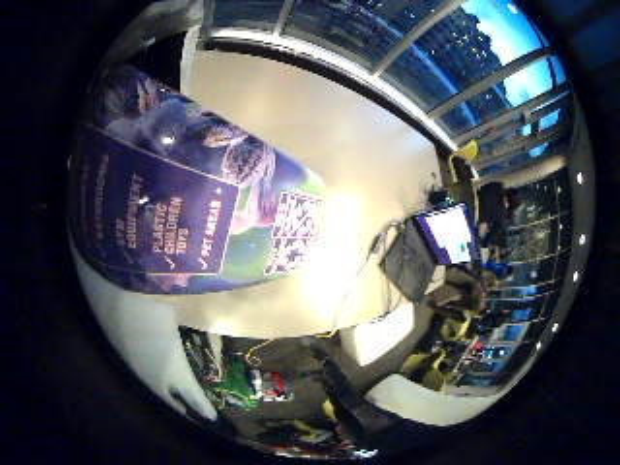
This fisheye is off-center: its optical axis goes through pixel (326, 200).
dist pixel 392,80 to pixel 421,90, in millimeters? Around 535 mm, point to point.
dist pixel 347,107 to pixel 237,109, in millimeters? Around 417 mm, point to point.
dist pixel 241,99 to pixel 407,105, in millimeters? Around 2070 mm, point to point.
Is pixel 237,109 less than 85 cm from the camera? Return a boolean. true
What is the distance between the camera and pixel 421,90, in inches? Its depth is about 65.2 in.
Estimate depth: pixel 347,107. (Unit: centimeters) Estimated at 54.9 cm.
